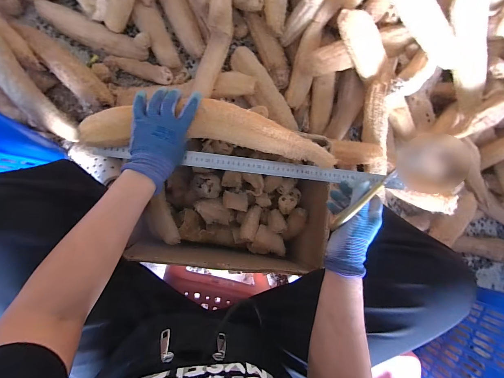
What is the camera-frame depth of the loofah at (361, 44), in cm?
64.4
